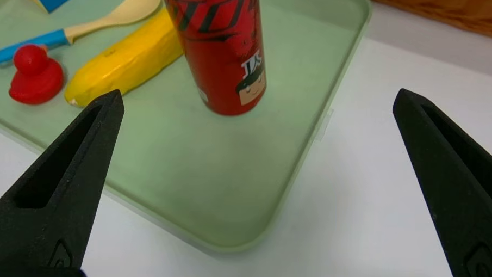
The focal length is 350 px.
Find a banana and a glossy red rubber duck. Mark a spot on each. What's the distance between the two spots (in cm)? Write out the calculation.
Banana: at (138, 57), depth ≈ 29.2 cm
Glossy red rubber duck: at (39, 77), depth ≈ 30.6 cm
Difference across the image ≈ 9.1 cm
Depth difference = 30.6 − 29.2 = 1.4 cm
Distance = √(difference across the image² + depth difference²) = √(9.1² + 1.4²) = 9.2 cm
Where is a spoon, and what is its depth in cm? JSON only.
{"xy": [140, 4], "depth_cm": 36.0}
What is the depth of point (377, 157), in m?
0.262
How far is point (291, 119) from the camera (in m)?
0.285
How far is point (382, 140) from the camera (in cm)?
26.8
